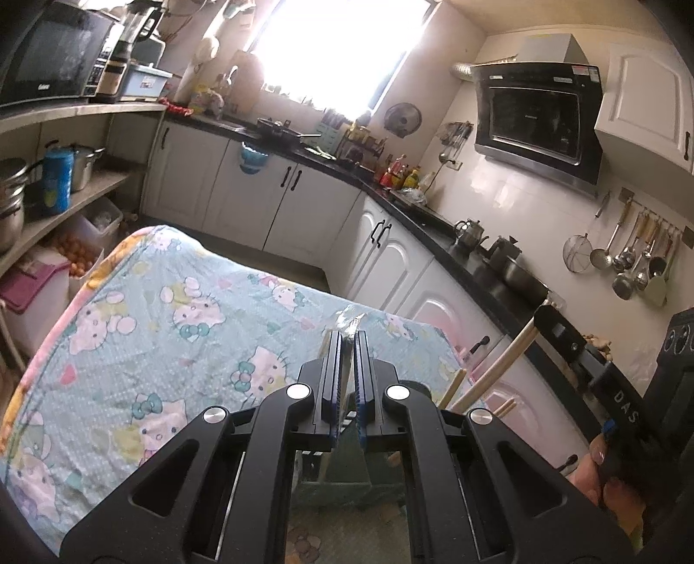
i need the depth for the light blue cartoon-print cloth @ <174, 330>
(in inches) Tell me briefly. The light blue cartoon-print cloth @ <174, 330> appears at a camera distance of 12.4 inches.
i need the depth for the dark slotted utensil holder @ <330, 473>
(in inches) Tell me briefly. The dark slotted utensil holder @ <330, 473> appears at a camera distance of 6.5 inches.
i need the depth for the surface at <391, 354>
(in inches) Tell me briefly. The surface at <391, 354> appears at a camera distance of 20.5 inches.
